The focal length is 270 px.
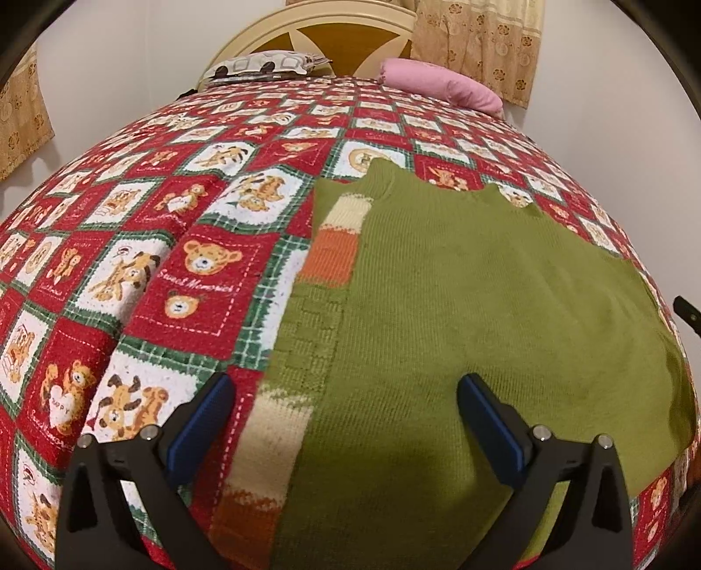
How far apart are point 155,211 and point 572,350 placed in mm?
318

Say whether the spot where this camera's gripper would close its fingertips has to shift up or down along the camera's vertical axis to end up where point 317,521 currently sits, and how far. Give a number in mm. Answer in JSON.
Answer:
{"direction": "down", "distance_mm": 39}

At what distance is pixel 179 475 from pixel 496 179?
0.39 meters

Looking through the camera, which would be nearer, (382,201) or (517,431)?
(517,431)

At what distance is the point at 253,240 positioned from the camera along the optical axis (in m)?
0.16

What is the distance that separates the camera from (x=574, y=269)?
6.34 inches

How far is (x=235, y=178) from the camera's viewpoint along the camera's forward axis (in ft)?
0.73

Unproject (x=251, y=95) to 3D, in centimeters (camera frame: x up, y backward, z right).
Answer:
(55.8, -54.9, -25.2)

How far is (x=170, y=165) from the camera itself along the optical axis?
0.774 feet

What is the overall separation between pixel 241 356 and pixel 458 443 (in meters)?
0.10

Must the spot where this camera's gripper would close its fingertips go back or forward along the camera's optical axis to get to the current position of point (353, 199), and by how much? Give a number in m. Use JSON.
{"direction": "forward", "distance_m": 0.024}

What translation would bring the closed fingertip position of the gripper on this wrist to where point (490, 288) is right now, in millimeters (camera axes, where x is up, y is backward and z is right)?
(41, -1, 81)

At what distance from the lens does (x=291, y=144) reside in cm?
27.0

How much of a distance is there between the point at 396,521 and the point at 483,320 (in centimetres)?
9.5

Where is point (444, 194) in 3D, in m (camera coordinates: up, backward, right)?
(0.086, -0.199, 0.084)

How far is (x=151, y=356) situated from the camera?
105 mm

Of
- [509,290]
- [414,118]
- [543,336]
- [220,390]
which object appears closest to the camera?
[220,390]

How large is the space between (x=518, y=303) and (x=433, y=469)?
0.327 feet

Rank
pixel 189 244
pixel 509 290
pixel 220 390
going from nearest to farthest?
pixel 220 390 → pixel 509 290 → pixel 189 244

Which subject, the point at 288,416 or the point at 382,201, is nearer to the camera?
the point at 288,416

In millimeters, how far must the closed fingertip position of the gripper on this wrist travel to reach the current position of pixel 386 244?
66

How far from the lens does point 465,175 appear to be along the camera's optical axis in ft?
0.89

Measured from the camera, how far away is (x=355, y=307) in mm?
106

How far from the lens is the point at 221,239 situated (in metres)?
0.16

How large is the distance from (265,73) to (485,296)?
1.28 m

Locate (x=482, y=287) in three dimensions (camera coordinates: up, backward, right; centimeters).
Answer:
(0.6, -13.1, 7.5)

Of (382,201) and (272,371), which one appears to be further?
(382,201)
